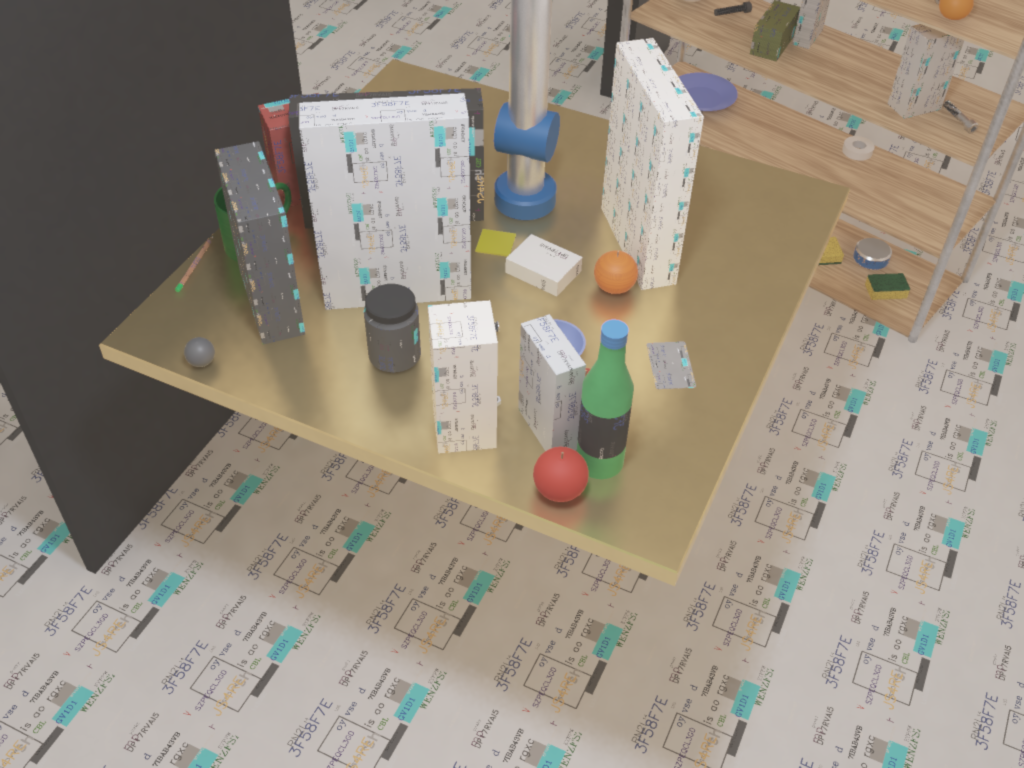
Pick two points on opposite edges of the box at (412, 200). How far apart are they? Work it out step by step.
Physical span ≈ 20.4 cm
Edges: (311, 206), (469, 197)
Apparent span = √((469 − 311)² + (206 − 197)²) = 158 px
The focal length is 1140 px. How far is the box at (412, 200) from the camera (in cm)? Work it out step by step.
Depth = focal length × physical span / apparent span = 1140 × 20.4 / 158 = 147.2 cm
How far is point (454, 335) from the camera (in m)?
1.306
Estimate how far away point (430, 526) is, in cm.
220.7
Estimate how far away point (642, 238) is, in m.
1.598
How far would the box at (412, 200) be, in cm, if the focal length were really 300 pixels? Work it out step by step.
Depth = focal length × physical span / apparent span = 300 × 20.4 / 158 = 38.7 cm
